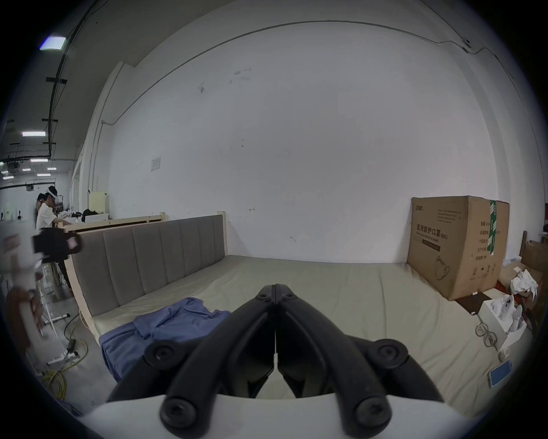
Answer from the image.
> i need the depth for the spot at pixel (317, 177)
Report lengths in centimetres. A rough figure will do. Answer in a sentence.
It's roughly 112 centimeters from the lens.
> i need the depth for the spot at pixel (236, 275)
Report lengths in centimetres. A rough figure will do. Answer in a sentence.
It's roughly 94 centimeters from the lens.
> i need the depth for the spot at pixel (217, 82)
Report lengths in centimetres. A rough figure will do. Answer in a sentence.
It's roughly 131 centimeters from the lens.
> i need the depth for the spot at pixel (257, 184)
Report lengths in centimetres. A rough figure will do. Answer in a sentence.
It's roughly 127 centimeters from the lens.
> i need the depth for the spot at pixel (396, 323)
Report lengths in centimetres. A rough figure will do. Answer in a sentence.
It's roughly 41 centimeters from the lens.
